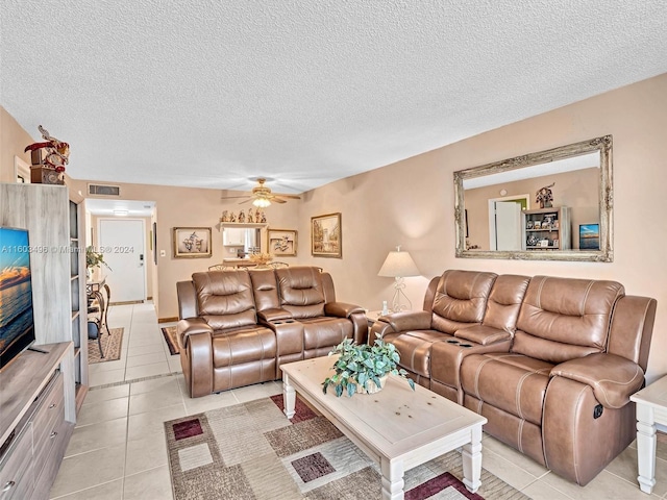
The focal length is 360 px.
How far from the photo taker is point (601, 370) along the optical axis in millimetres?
1988

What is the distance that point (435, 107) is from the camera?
284cm

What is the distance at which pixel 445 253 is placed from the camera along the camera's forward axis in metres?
3.96

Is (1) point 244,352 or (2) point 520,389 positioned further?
(1) point 244,352

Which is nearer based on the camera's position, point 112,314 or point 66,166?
point 66,166

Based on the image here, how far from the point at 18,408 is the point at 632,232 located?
3669 mm

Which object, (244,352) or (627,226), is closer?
(627,226)

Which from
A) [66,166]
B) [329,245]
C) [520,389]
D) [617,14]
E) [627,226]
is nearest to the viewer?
[617,14]

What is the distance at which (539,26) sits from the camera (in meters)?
1.80

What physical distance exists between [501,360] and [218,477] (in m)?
1.91

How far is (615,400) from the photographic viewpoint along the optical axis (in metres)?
1.93

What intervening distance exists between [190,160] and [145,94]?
1.99 metres

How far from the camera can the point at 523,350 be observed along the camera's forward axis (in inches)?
105

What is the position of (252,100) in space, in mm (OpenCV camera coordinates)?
(-605, -1120, 2670)

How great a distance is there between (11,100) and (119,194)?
3.49m

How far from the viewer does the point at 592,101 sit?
270 cm

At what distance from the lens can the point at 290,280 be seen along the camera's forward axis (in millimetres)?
4219

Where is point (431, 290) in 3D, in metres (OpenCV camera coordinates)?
(1.01, 0.41, 3.66)

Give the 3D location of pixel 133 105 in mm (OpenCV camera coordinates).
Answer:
(-1521, -1100, 2717)

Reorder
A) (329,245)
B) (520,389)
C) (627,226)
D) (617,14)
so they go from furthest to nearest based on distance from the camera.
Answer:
(329,245), (627,226), (520,389), (617,14)

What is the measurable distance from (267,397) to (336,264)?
10.6 feet

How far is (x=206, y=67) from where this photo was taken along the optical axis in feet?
7.07

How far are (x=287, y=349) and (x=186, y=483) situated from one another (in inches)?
60.3
